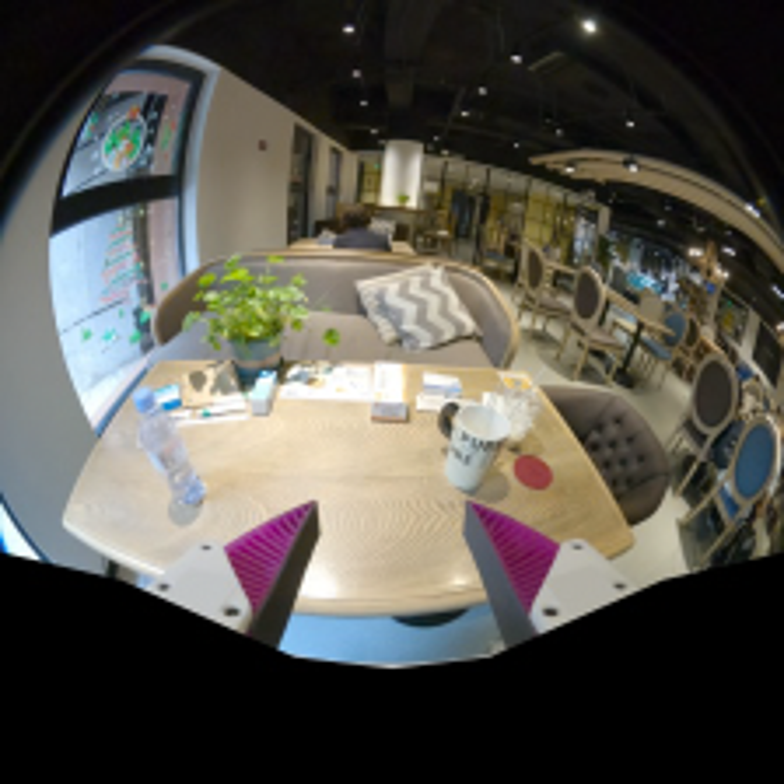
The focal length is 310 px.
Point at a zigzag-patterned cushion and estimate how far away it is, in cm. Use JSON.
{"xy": [418, 306], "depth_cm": 141.3}
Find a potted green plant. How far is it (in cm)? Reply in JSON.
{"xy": [253, 309], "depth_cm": 59.6}
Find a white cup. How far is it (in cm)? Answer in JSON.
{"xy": [477, 446], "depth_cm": 44.5}
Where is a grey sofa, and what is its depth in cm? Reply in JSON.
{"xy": [351, 309], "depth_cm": 164.8}
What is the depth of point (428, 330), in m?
1.404
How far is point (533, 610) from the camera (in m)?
0.061
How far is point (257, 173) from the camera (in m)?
2.041
